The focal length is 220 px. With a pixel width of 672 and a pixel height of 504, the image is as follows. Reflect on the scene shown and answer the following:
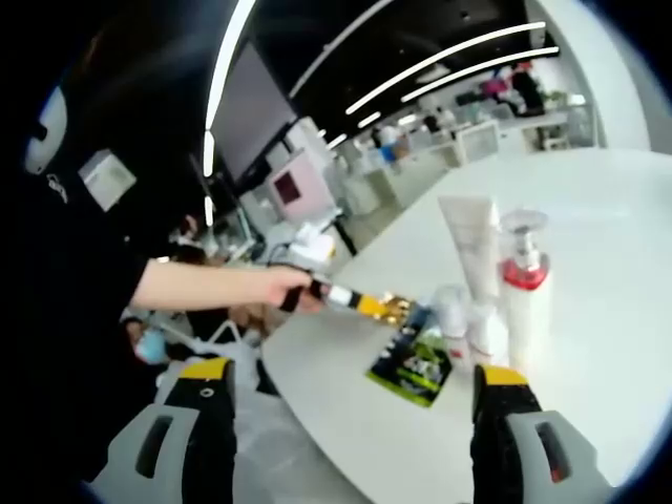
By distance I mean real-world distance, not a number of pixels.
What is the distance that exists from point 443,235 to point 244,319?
146.4 centimetres

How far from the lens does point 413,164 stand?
250.3 centimetres

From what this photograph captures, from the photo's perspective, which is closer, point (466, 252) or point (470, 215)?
point (470, 215)

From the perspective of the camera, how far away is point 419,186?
2.65 metres

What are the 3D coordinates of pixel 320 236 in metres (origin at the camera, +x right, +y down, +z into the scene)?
(-0.047, -0.044, 0.365)

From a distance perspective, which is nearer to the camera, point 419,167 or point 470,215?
point 470,215

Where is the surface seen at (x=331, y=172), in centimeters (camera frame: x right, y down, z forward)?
(-34.2, -172.1, 397.7)

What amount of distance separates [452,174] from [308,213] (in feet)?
2.32

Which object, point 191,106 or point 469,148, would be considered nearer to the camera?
point 469,148

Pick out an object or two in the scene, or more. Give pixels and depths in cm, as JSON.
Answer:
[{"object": "red collar", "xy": [524, 275], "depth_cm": 13.2}, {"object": "white tube", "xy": [473, 247], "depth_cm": 17.2}, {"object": "small bottle", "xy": [454, 315], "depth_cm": 16.9}]

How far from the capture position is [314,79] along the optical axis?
283.2 centimetres

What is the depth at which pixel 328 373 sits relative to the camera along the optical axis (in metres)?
0.33

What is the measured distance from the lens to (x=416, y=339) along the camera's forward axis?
296 millimetres

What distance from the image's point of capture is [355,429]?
219mm

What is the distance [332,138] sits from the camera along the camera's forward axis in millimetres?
4704

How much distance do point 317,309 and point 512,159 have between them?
3.331 ft

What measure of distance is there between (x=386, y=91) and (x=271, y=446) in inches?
212.41

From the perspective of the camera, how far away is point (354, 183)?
3.48 m
